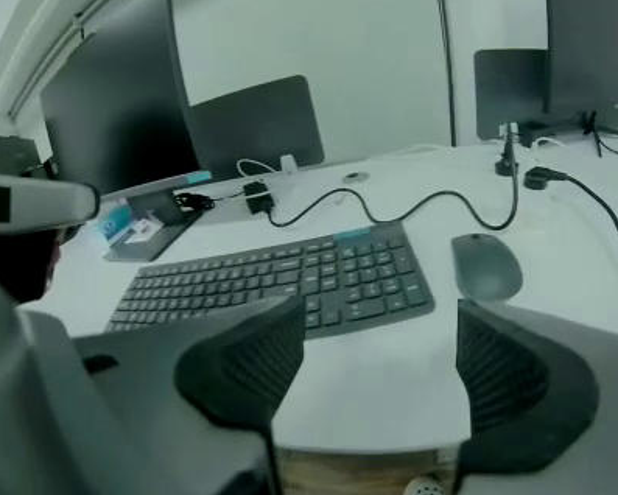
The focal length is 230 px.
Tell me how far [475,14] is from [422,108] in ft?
1.205

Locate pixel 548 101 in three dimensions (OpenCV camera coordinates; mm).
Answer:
(456, -267, 241)

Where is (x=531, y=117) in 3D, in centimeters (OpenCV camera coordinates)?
(55.3, -31.1, 35.7)

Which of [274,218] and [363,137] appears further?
[363,137]

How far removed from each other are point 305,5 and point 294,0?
4.5cm

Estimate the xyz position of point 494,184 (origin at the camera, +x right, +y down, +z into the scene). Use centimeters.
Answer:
(27.9, -8.6, 27.6)

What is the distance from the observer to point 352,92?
694 millimetres

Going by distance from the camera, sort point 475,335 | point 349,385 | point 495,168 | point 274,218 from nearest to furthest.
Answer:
point 475,335 → point 349,385 → point 495,168 → point 274,218

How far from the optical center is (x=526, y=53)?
26.6cm

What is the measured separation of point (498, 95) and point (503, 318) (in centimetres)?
62.4

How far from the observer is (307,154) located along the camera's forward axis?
599 mm

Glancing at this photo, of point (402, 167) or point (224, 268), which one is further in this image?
point (402, 167)

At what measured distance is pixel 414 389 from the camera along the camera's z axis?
0.159 meters

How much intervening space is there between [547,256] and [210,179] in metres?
0.805

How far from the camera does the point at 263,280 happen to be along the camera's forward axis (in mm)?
285

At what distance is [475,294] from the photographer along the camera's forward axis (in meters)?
0.183

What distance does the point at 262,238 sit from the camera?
406mm

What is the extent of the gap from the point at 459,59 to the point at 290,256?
728mm

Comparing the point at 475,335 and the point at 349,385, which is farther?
the point at 349,385

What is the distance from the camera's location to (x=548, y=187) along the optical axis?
0.216 meters

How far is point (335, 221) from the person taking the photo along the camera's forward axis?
38.2 cm

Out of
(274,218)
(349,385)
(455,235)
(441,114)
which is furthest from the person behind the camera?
(441,114)

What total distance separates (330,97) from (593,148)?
2.752 ft
